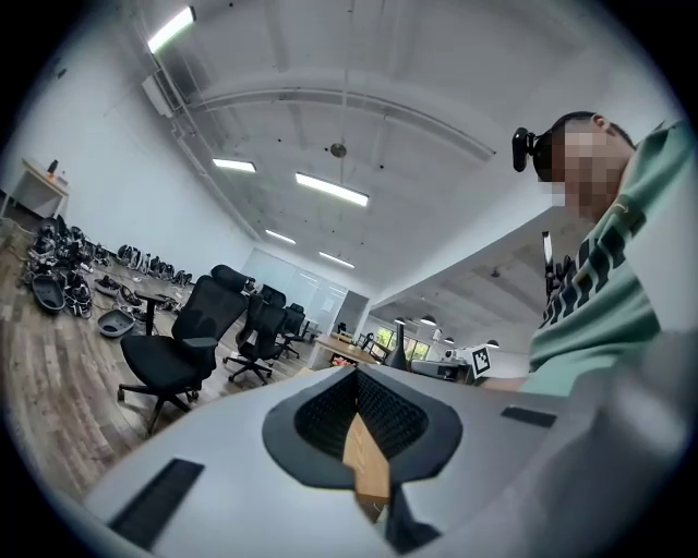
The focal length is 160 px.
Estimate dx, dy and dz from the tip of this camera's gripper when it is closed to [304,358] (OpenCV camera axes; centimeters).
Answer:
(-112.6, 170.6, 346.1)

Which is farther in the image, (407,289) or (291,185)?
(291,185)

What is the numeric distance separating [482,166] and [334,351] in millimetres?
3359

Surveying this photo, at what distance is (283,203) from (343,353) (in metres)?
4.87

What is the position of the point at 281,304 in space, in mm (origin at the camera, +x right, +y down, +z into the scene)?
(-772, 237, 1706)

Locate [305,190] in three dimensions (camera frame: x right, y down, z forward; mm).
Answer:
(-1195, -2378, 3796)

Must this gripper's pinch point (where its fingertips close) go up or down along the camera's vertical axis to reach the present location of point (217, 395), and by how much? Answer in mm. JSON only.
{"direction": "down", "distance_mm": 1052}

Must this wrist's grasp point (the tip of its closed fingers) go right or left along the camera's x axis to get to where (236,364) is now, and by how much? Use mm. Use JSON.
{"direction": "left", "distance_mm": 1590}

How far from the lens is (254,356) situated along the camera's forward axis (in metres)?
1.55

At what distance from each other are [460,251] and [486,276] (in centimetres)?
323.2

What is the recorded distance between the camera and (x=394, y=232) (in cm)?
415.5

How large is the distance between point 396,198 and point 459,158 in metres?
1.45

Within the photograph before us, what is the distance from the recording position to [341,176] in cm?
287.2

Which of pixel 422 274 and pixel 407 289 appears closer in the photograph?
pixel 422 274

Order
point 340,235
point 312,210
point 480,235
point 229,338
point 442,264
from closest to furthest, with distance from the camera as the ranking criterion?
point 480,235
point 442,264
point 229,338
point 312,210
point 340,235

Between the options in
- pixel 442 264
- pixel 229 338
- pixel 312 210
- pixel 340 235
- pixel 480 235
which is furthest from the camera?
pixel 340 235

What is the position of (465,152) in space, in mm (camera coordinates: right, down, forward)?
(1462, -1710, 1551)

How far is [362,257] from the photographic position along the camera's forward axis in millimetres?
6306

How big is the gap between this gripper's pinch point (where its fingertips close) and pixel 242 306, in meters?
1.23

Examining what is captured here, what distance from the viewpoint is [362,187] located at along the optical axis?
3121 millimetres

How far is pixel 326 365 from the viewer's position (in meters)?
3.69

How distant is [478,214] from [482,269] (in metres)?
2.87

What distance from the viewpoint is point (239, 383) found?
1.50 m

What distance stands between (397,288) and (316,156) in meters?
3.33

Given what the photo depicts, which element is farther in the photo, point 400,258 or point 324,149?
point 400,258

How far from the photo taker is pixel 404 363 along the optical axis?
0.82 m

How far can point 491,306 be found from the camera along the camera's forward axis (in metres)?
4.86
